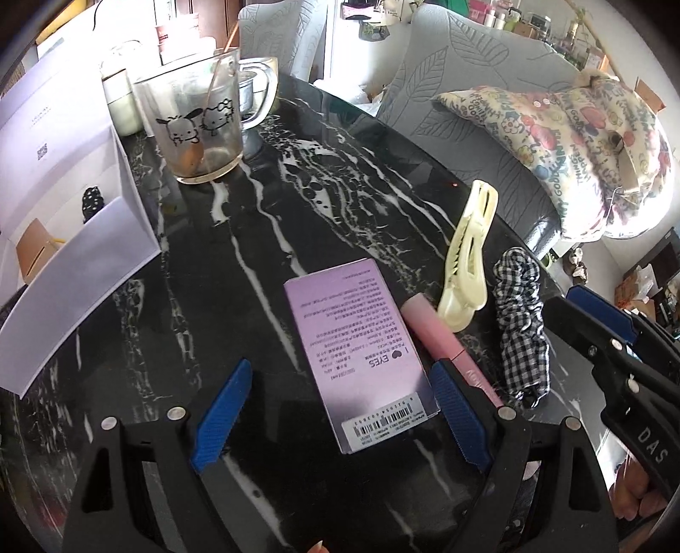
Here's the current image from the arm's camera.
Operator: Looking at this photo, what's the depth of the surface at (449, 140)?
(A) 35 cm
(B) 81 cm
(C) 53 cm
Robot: A
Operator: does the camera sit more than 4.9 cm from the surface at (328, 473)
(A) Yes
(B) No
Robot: A
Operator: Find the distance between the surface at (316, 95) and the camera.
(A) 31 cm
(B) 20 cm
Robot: A
